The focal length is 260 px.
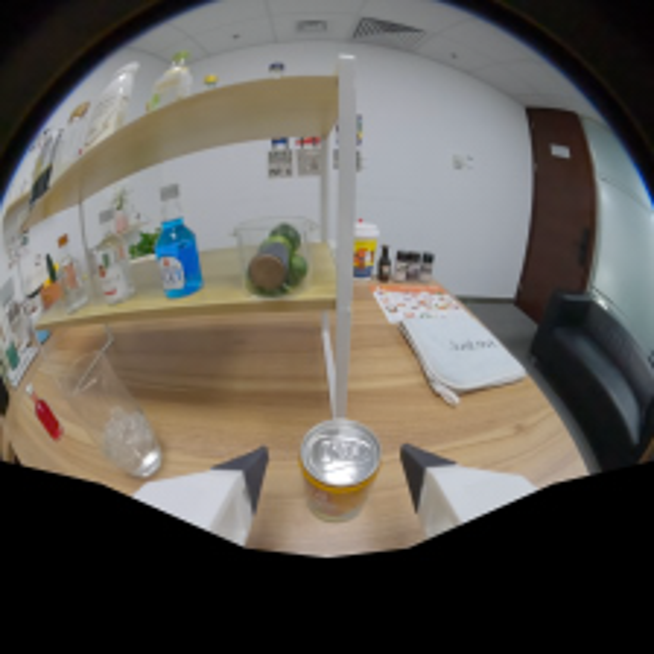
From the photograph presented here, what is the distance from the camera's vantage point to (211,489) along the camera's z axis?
0.07 m

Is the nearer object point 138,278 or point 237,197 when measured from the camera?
point 138,278

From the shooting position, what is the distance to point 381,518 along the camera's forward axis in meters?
0.18

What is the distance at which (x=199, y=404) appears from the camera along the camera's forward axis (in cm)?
29.5

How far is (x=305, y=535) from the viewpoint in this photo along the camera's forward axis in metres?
0.17

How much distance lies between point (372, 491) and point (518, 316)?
274.6cm

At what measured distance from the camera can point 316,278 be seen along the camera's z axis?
227 millimetres

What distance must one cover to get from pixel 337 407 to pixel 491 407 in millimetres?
221

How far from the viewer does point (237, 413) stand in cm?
28.8

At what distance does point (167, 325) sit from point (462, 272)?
240.1cm

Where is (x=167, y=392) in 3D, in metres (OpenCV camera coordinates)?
(-0.228, 0.092, 0.306)

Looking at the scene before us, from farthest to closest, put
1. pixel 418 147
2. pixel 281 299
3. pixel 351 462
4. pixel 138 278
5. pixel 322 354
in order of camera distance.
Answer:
pixel 418 147 > pixel 322 354 > pixel 138 278 > pixel 281 299 > pixel 351 462

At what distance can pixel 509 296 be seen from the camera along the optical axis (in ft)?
7.62

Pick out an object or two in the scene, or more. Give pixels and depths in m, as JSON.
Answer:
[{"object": "white booklet", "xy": [465, 354], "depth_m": 0.358}, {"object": "blue bottle", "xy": [179, 258], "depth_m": 0.178}, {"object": "tabletop", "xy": [249, 366], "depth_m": 0.364}, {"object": "can", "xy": [340, 471], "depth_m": 0.137}]

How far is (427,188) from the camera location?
173.2cm

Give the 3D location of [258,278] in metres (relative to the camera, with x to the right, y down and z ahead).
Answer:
(-0.036, -0.026, 0.129)

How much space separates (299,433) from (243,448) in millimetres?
65

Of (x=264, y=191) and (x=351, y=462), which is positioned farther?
(x=264, y=191)
